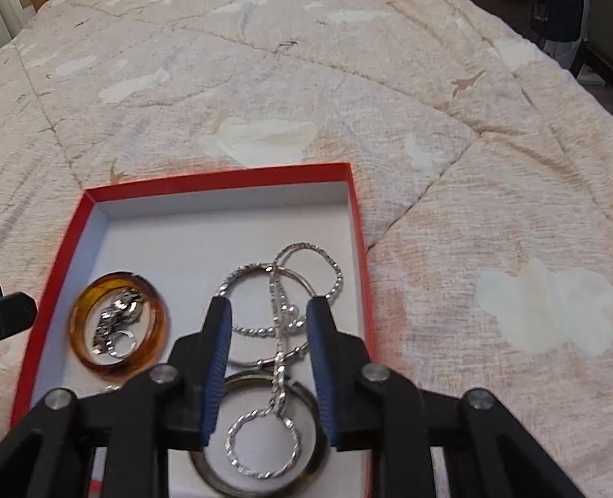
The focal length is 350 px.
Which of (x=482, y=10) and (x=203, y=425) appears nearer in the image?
(x=203, y=425)

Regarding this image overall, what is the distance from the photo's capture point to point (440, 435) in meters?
0.069

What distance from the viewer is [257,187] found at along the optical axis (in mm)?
236

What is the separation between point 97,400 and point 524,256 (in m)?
0.233

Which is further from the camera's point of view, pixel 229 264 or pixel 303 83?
pixel 303 83

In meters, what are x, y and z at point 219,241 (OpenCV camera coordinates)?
(-0.060, -0.005, 0.240)

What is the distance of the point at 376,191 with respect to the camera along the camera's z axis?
0.803ft

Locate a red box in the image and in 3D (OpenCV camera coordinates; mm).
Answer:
(61,276), at (-170, 23, 205)

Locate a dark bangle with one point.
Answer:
(309, 471)

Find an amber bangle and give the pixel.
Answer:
[84, 339]

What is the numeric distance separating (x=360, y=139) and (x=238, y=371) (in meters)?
0.199

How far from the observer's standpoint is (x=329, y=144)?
27.6 centimetres

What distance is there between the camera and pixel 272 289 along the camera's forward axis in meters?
0.217

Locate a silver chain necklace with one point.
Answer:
(283,345)

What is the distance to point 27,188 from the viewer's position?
0.994 ft

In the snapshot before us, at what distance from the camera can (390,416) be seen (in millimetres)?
67

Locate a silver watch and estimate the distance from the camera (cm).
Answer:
(116,316), 21.2 cm

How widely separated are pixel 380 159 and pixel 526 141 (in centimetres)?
14.0

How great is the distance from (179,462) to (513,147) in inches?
13.06

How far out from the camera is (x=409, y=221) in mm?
229

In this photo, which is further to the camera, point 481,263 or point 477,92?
point 477,92

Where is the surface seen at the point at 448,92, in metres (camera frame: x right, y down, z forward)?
(0.146, -0.151, 0.307)
